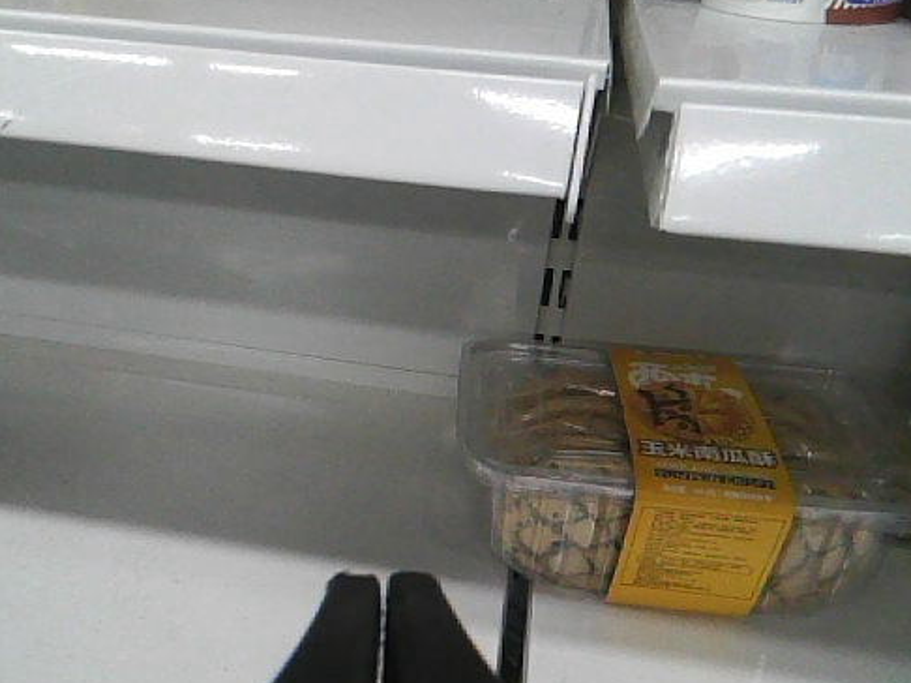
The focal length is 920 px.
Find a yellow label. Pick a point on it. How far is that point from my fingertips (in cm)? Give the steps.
Where the fingertips would meet: at (386, 641), depth ≈ 12.0 cm
Yellow label: at (713, 513), depth ≈ 43.7 cm
Forward = object depth - fingertip depth = 43.7 - 12.0 = 31.7 cm
Right of the fingertips ≈ 15.4 cm
Down from the fingertips ≈ 1.8 cm
Total distance = √(forward² + right² + down²) = √(31.7² + 15.4² + 1.8²) = 35.3 cm
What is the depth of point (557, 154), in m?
0.236
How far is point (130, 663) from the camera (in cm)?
45.2
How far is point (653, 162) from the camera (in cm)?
22.4
